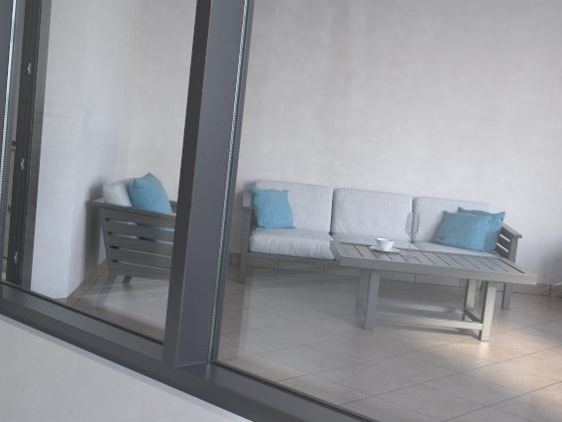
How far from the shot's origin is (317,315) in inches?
90.3

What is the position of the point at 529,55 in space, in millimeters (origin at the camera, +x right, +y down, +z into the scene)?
(537, -336, 1896)

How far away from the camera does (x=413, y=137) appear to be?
82.5 inches

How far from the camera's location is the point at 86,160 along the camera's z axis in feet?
9.81

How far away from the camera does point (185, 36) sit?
2649mm

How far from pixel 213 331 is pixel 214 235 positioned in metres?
0.28

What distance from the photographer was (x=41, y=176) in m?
3.18

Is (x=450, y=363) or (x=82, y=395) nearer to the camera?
(x=450, y=363)

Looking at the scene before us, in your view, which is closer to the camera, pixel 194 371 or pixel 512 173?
pixel 512 173

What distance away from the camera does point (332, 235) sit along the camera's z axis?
226 cm

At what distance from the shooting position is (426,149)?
6.80ft

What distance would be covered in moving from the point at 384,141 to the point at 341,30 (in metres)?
0.32

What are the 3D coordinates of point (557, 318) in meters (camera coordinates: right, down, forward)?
(0.58, 0.23, 1.85)

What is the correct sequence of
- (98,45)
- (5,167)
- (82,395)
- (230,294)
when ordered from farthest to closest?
(5,167)
(98,45)
(82,395)
(230,294)

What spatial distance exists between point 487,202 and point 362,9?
1.96 ft

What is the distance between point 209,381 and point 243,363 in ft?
0.43

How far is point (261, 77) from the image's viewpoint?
7.99 feet

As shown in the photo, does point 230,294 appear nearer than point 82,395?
Yes

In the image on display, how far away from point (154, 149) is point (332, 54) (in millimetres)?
746

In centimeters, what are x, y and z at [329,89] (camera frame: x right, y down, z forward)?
(13, -31, 227)

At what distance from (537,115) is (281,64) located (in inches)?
30.2

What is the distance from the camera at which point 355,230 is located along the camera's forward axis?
87.2 inches

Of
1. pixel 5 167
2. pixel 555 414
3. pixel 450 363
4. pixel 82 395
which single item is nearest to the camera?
pixel 555 414
